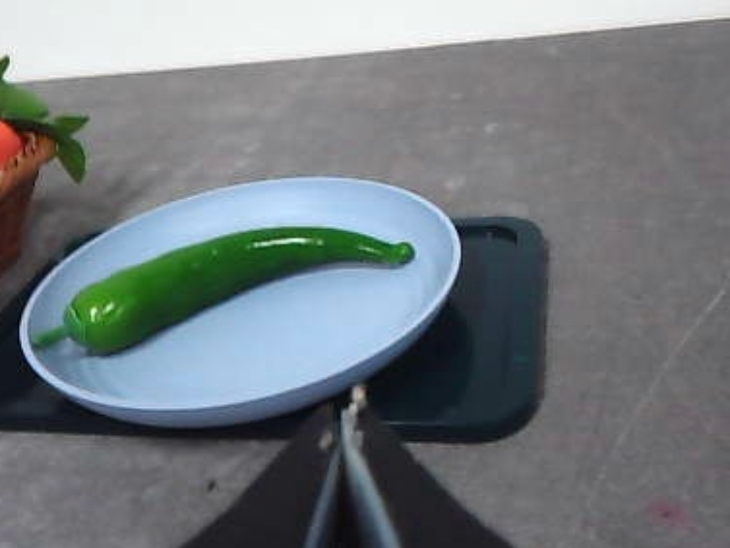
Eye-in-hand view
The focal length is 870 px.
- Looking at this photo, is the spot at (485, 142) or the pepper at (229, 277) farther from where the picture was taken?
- the spot at (485, 142)
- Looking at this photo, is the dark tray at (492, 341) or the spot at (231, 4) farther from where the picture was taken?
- the spot at (231, 4)
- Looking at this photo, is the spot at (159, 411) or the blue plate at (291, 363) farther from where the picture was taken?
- the blue plate at (291, 363)
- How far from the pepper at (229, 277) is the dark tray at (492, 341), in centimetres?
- about 12.9 cm
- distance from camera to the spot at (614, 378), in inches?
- about 13.6 in
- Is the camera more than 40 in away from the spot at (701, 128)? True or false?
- false
